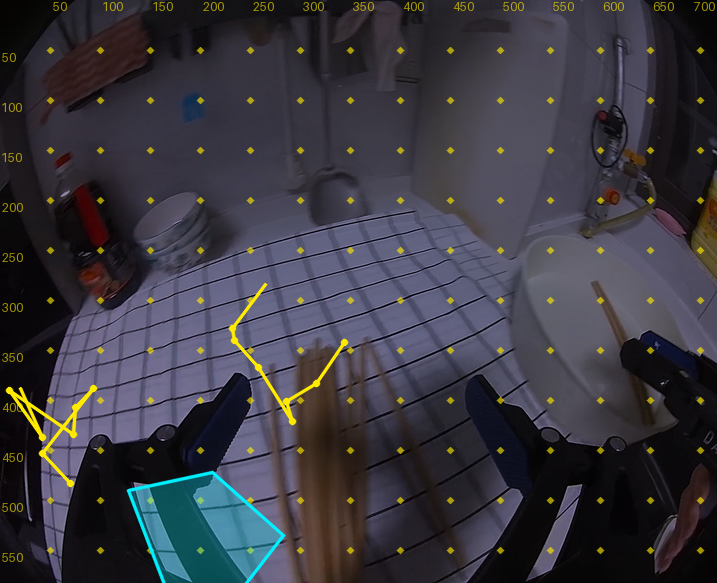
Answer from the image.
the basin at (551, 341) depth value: 7in
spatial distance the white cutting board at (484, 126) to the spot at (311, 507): 20in
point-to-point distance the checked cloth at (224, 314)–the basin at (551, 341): 14in
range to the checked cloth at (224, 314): 12in
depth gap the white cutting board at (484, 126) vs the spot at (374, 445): 5in
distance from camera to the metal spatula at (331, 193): 16in
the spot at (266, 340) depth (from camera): 11in
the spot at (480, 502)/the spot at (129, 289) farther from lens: the spot at (129, 289)
